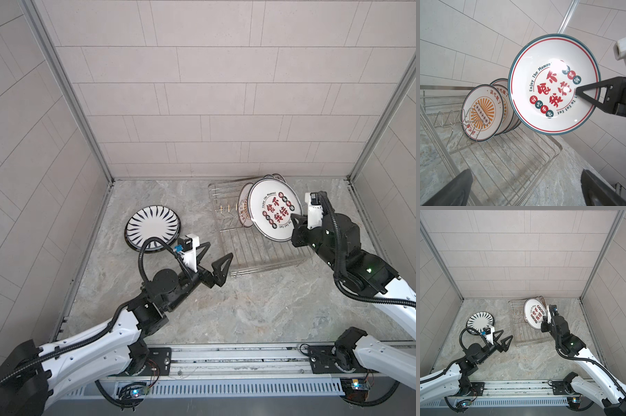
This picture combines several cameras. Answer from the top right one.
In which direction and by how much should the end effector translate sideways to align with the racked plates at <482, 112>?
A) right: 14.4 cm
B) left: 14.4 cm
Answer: B
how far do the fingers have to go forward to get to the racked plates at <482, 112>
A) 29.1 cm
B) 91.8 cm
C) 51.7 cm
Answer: A
